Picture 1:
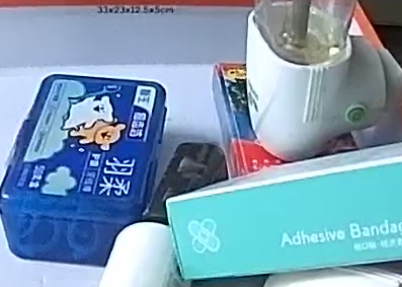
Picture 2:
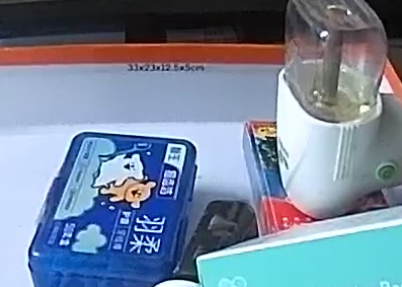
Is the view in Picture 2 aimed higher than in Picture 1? yes
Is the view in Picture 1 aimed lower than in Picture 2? yes
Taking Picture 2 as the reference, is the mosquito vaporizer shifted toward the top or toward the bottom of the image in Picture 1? toward the top
